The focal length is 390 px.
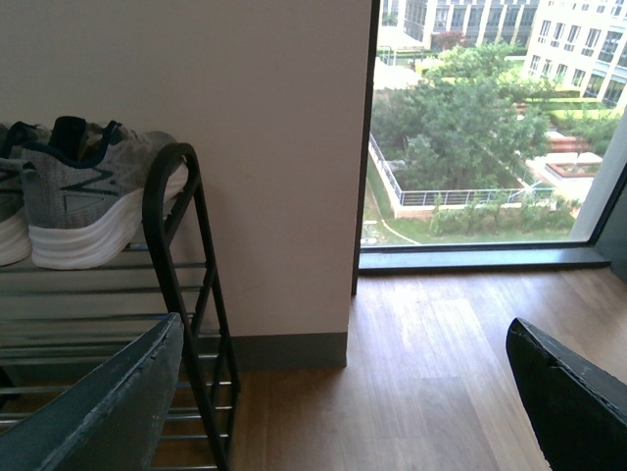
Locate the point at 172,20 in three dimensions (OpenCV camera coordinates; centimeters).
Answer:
(-16.7, -26.0, 45.8)

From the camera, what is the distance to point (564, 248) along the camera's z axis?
1.259 m

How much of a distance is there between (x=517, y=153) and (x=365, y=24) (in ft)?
2.514

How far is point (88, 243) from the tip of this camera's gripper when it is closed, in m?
0.347

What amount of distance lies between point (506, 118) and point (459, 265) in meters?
0.439

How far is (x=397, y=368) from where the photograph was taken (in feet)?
2.981

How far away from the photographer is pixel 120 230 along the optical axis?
39.3 cm

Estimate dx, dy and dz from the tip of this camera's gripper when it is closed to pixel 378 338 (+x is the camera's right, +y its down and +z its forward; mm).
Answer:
(156, 225, 887)

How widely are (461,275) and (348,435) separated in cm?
63.8

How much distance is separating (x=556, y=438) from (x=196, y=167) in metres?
0.514

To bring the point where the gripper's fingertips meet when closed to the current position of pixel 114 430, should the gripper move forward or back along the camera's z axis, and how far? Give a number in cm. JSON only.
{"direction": "back", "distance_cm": 3.0}

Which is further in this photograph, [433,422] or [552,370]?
[433,422]

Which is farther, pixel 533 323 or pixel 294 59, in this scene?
pixel 533 323

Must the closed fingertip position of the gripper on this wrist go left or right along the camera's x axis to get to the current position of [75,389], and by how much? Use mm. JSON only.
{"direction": "left", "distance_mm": 51}

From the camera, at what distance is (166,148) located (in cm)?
43.4

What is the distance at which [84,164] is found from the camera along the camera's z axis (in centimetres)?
36.0

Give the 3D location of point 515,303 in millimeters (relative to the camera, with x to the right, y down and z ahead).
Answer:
(567, 178, 1088)

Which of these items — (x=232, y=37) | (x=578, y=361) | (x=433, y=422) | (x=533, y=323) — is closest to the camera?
(x=578, y=361)

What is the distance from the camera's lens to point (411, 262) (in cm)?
120.4

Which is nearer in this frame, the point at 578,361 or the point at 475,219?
the point at 578,361

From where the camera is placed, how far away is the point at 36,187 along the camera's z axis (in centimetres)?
35.1

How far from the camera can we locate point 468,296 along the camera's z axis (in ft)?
3.643

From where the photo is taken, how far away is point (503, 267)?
120.7 cm

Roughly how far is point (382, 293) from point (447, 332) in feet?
0.692

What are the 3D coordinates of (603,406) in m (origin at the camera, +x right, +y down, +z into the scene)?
(0.052, 0.030, 0.070)

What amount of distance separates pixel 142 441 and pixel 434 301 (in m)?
1.093

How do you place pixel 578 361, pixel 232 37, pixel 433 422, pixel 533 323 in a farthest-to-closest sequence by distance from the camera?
1. pixel 533 323
2. pixel 433 422
3. pixel 232 37
4. pixel 578 361
